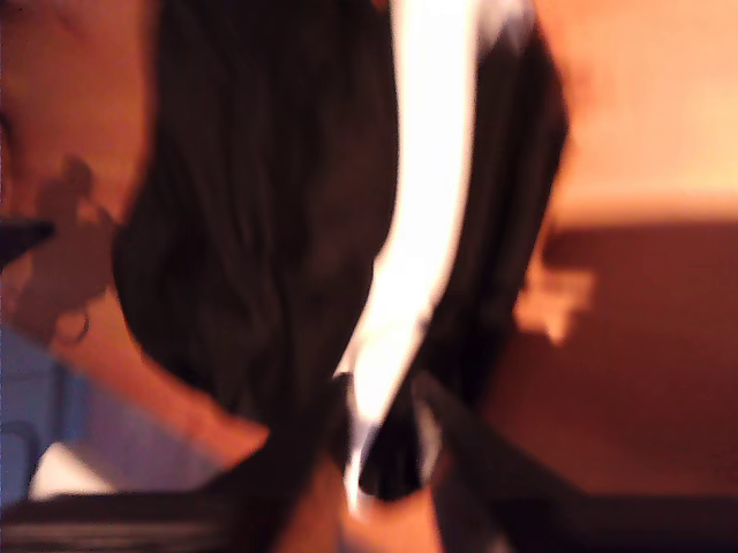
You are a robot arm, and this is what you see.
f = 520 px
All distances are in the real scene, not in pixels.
* **d(the spot at (516, 189), the spot at (529, 444)):** 4.0 inches
* **camera range to the spot at (516, 189):** 7.9 inches
* **closest between the spot at (560, 311) and the spot at (106, 103):** the spot at (560, 311)
* **est. distance the spot at (106, 103) to the spot at (577, 25):** 16.1 inches
* **the spot at (617, 194) range from camera:** 7.7 inches
* **the spot at (577, 25) distance from viewpoint:** 8.2 inches
* **range to the spot at (336, 191):** 10.2 inches
* **sensor-to-spot at (529, 444) distance:** 8.4 inches
